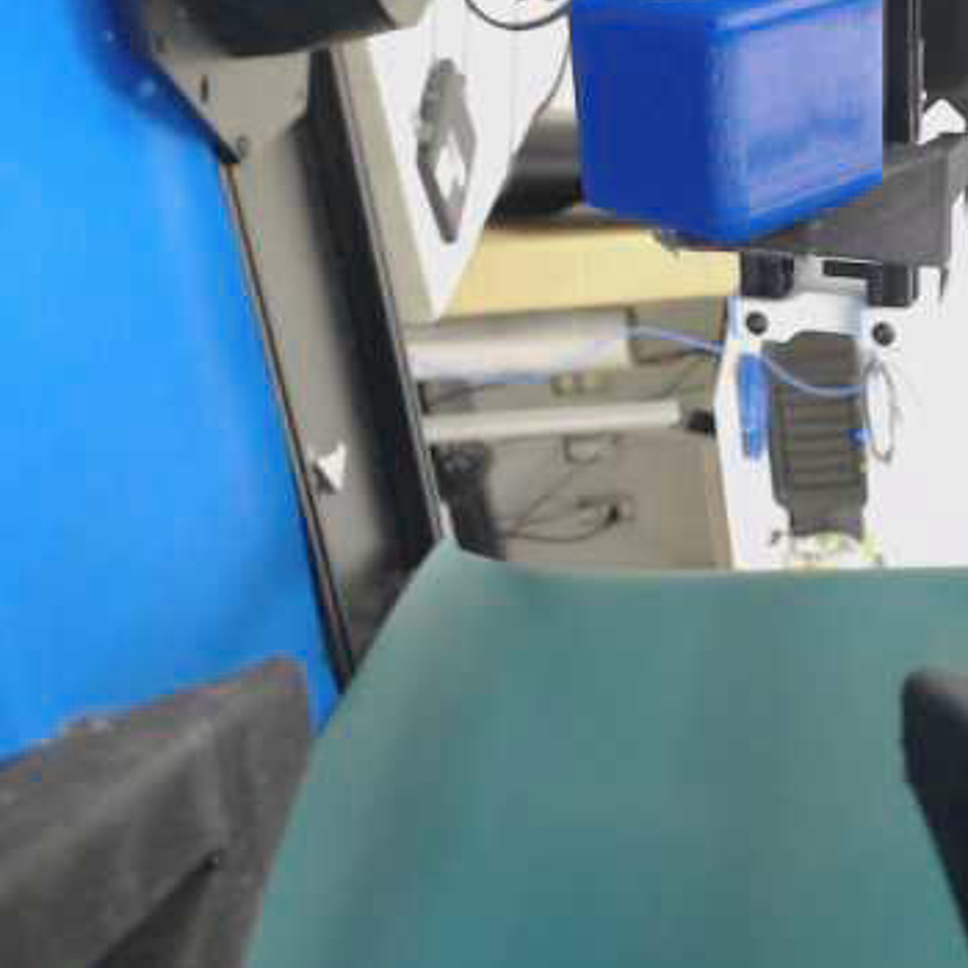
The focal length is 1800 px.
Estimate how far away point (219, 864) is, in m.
0.14
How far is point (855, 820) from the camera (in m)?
0.78
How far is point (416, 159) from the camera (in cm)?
122.7
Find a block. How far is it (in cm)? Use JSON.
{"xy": [731, 92], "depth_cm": 29.2}
